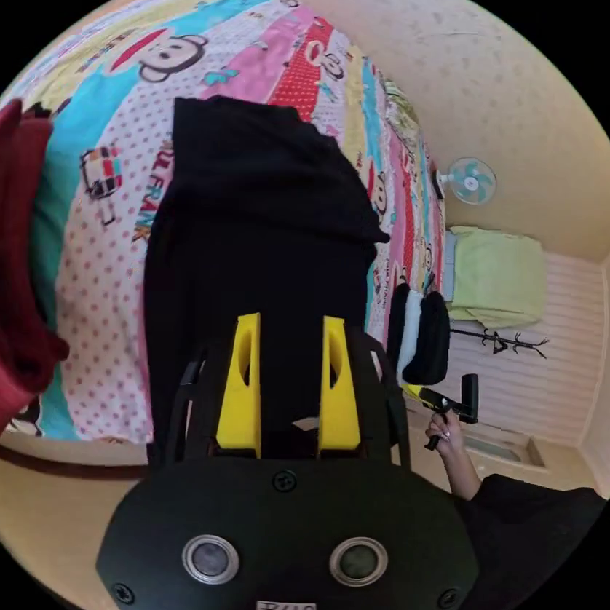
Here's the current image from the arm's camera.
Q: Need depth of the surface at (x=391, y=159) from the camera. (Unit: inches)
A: 26.0 inches
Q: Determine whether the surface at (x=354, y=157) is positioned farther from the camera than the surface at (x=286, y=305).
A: Yes
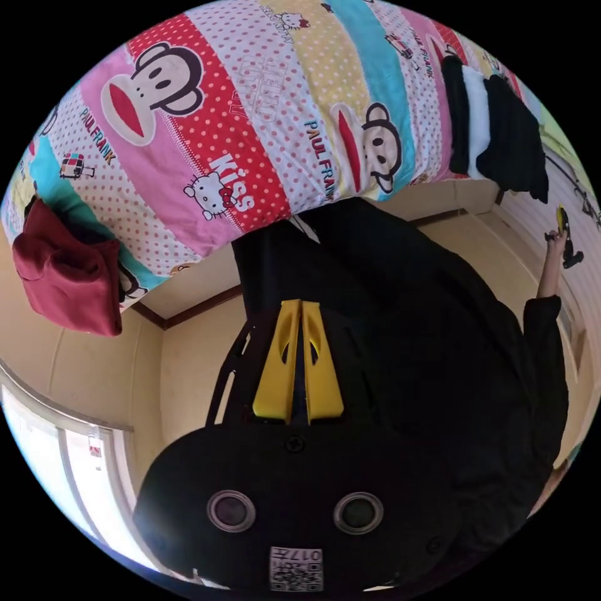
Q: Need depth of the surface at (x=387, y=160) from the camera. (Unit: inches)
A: 10.1 inches
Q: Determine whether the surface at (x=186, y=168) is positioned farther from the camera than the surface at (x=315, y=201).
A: No
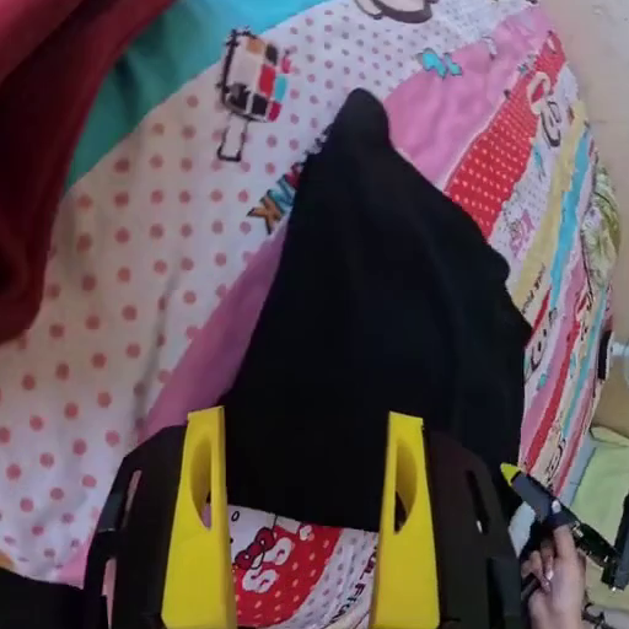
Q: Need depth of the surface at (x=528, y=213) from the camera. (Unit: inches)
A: 20.4 inches
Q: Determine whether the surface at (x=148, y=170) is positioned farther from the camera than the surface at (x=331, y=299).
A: No
